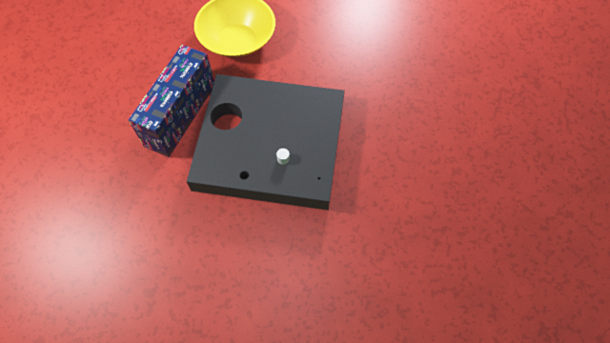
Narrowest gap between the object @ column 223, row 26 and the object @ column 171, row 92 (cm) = 3.4cm
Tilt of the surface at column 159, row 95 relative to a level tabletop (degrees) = 0 deg
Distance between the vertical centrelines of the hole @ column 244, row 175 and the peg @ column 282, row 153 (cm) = 6.0cm
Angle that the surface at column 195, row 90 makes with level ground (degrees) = 90 deg
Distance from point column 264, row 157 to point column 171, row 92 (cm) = 16.0cm
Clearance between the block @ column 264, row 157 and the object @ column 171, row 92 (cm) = 0.7cm
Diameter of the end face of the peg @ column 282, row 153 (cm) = 1.7cm
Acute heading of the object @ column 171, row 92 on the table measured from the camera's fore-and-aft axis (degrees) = 24 deg
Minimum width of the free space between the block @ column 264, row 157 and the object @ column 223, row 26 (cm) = 3.6cm
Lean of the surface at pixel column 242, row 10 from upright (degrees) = 44 deg
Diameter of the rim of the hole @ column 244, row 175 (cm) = 1.4cm
